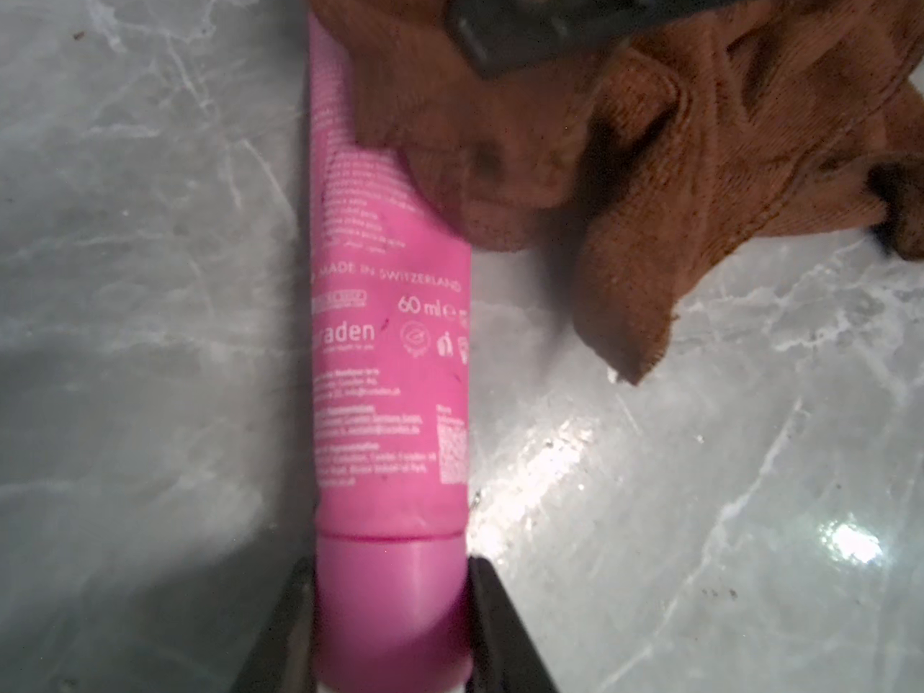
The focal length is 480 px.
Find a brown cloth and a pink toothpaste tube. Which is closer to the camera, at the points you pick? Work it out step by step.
Brown cloth: pixel (752, 121), depth ≈ 13.5 cm
Pink toothpaste tube: pixel (392, 265), depth ≈ 9.3 cm
Compare the depths: 9.3 < 13.5
Closer to the camera: pink toothpaste tube
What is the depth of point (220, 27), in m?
0.122
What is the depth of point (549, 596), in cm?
11.2
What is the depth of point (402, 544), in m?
0.082
